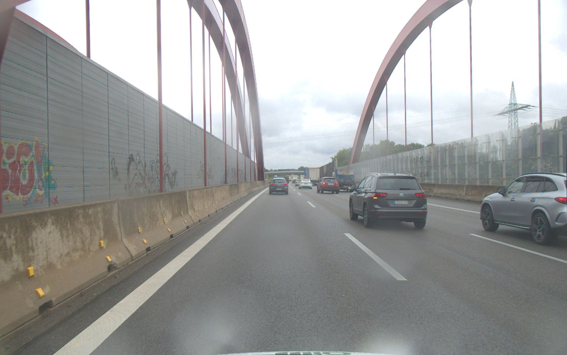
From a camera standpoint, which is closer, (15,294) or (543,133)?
(15,294)

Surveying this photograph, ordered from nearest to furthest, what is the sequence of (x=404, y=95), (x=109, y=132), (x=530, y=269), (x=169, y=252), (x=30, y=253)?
(x=30, y=253) < (x=530, y=269) < (x=169, y=252) < (x=109, y=132) < (x=404, y=95)

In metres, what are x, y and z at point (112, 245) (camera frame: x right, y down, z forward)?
(-2.73, 1.06, 7.43)

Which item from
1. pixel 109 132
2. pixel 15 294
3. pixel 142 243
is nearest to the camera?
pixel 15 294

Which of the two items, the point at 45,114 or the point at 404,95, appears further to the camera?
the point at 404,95

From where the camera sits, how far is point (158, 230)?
1020 cm

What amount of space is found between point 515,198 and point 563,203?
7.14 ft

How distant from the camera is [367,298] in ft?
20.1

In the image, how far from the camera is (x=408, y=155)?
50.9m

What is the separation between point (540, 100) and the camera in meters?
27.1

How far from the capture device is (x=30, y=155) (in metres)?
10.3

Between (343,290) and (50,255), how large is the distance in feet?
12.0

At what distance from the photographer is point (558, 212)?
10683 millimetres

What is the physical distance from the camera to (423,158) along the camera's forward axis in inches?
1784

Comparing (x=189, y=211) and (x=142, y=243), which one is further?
(x=189, y=211)

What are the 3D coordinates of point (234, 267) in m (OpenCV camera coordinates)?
(-0.89, 1.47, 7.94)

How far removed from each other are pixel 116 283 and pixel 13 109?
5.17 metres

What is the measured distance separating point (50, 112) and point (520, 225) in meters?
12.0

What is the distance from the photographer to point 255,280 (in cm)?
696

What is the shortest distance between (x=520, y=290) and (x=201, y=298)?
4.33 m

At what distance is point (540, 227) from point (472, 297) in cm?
657

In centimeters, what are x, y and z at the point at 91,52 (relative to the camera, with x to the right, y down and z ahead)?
(-703, -417, 1705)

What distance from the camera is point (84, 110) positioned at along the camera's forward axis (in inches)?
521
